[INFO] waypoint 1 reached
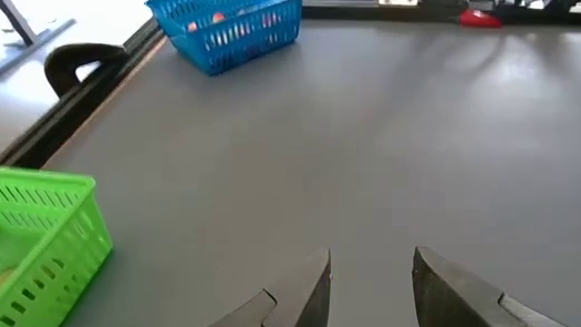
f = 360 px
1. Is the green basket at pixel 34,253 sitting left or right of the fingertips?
left
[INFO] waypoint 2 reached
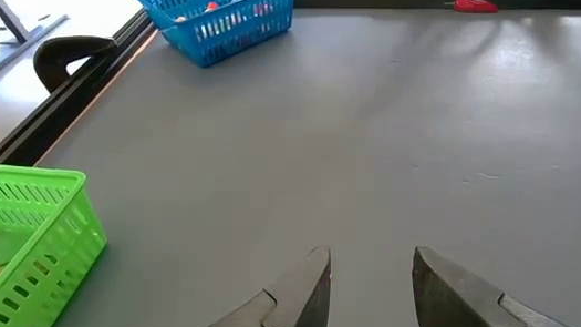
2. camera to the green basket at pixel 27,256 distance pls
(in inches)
~7 in
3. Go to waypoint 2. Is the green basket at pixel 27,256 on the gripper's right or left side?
left
